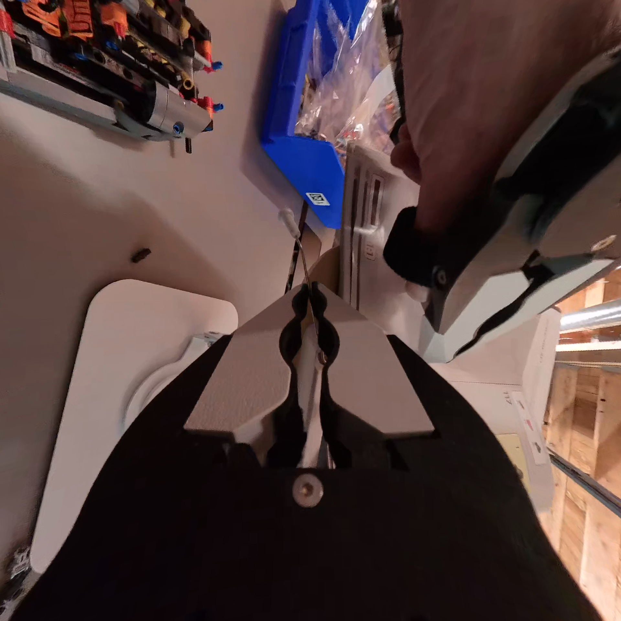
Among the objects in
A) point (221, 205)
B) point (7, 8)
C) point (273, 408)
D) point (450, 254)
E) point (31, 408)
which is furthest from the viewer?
point (221, 205)

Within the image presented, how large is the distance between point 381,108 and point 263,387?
50.0cm

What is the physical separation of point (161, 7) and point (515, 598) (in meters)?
0.309

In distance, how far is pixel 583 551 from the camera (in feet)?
10.394

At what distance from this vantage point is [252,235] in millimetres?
348

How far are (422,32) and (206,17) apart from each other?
0.276 m

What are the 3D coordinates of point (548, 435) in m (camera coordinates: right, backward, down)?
(4.003, -4.378, 2.095)

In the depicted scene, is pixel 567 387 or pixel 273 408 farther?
pixel 567 387

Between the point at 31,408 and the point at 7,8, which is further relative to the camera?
the point at 31,408

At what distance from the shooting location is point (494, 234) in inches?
2.99

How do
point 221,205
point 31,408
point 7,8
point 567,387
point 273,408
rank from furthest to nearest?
1. point 567,387
2. point 221,205
3. point 31,408
4. point 7,8
5. point 273,408

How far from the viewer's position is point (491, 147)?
0.081 m

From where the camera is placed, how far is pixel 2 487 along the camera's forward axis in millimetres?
164

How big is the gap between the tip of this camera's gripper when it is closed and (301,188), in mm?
327

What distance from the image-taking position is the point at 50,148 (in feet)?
0.526

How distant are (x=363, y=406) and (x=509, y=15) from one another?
11.0 cm

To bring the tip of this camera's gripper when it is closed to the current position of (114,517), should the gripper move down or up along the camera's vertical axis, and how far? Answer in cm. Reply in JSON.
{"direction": "down", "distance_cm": 5.4}

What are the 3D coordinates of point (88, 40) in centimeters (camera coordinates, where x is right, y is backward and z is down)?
(-12.7, -14.9, -15.5)

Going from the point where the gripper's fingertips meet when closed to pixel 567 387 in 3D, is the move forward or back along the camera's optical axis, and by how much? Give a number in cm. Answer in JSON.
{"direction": "forward", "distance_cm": 419.2}

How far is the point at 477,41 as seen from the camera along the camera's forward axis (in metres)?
0.073

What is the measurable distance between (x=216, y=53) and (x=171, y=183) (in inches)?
5.69

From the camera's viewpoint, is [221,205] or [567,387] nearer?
[221,205]

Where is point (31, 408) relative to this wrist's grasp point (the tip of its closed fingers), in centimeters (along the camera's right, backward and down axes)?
(-18.3, -1.8, 7.9)

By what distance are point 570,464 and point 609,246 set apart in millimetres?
5140

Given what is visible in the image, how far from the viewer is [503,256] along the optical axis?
3.34 inches

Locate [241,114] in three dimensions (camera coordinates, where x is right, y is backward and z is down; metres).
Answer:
(-0.079, -0.298, -0.224)

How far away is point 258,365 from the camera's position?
0.081 metres
